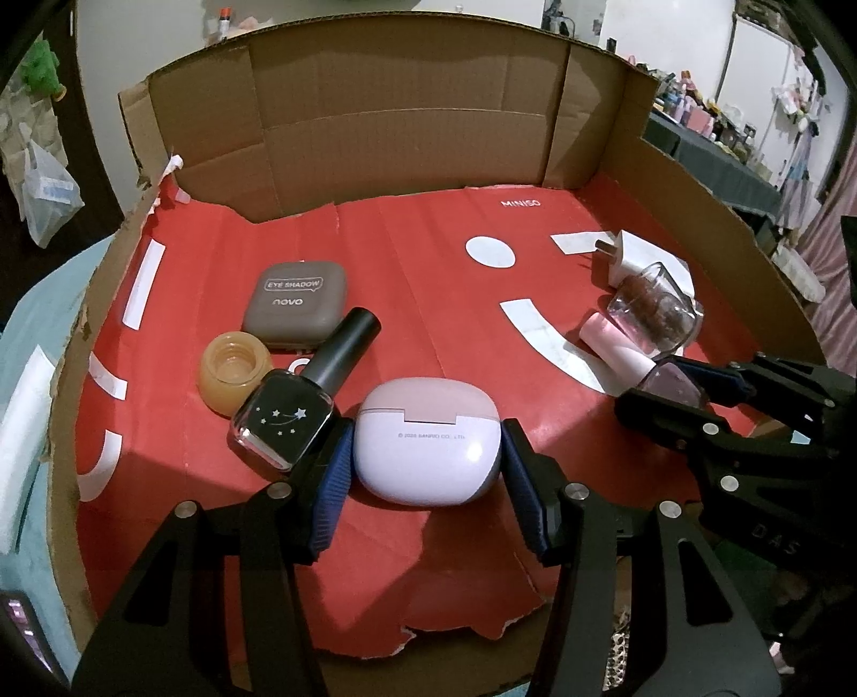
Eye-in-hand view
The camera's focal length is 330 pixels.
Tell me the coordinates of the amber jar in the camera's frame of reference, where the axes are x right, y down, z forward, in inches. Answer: (-3.1, 0.4, 4.6)
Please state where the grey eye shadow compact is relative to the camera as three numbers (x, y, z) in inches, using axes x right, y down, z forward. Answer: (-2.3, -0.7, 5.6)
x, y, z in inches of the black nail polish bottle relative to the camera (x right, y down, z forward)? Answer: (-2.0, 1.1, 4.2)
